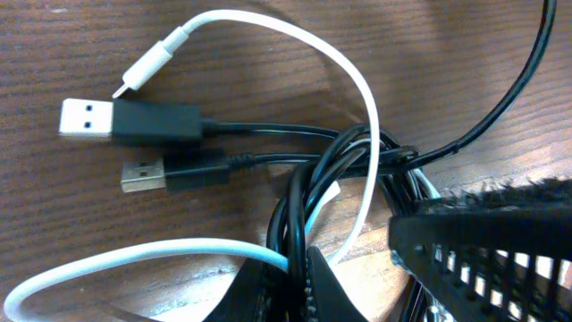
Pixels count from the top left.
[request] Find the distance between the spot at column 388, row 300 and the camera.
A. 14 cm
B. 7 cm
[reply] A
[request] Given the spot at column 19, row 168 and the spot at column 281, row 21, return the one farther from the camera.
A. the spot at column 281, row 21
B. the spot at column 19, row 168
[reply] A
[request] Let me check the distance from the spot at column 281, row 21 to the spot at column 315, row 152. A rough figure will do.
[reply] 5 cm.
